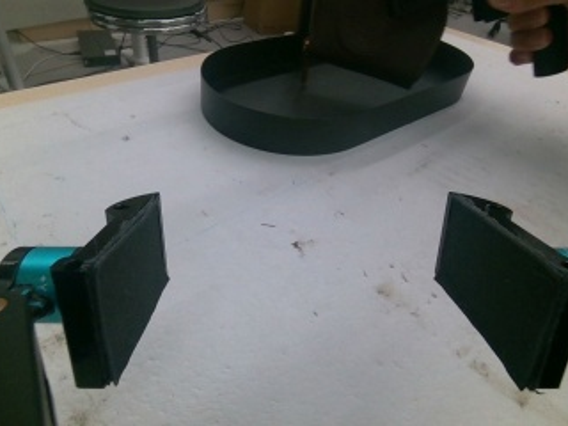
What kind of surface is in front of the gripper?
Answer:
A white tabletop
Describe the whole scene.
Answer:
Two flat black gripper jaws are held open over a white work surface. Beyond them is a dark, shallow container with rounded ends, with a dark object above it and part of a person's hand at the upper right. A round stool base and some cables can be seen in the background.
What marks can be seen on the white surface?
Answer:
Small dark specks and brownish smudges
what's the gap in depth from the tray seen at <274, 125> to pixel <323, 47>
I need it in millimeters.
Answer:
70 millimetres
